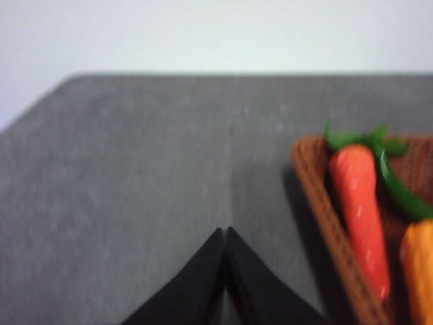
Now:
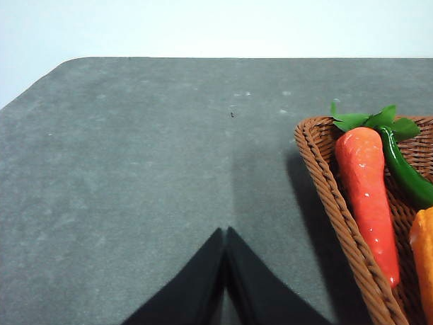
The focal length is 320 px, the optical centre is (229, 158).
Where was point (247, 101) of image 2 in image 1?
[246, 117]
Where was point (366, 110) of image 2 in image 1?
[360, 126]
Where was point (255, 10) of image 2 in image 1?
[253, 28]
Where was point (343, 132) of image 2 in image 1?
[337, 151]
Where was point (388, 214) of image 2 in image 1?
[379, 229]
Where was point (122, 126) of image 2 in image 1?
[124, 142]
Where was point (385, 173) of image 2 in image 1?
[378, 190]
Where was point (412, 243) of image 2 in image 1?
[401, 257]
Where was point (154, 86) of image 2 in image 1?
[156, 102]
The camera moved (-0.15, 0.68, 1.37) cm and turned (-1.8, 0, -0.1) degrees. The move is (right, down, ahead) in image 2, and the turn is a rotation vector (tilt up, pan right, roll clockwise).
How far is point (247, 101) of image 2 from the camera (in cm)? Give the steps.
In image 1: (246, 117)
Lens distortion: small
Corrected for the turn = (246, 117) rotated by (1.8, 0, 0.1) degrees = (246, 107)
Disparity in y = 107 − 101 = 6 px, too small to triangulate
Estimated depth ≈ 51.7 cm
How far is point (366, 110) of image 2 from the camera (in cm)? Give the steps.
In image 1: (360, 126)
Lens distortion: small
Corrected for the turn = (360, 126) rotated by (1.8, 0, 0.1) degrees = (361, 116)
Disparity in y = 116 − 110 = 6 px, too small to triangulate
Estimated depth ≈ 49.4 cm
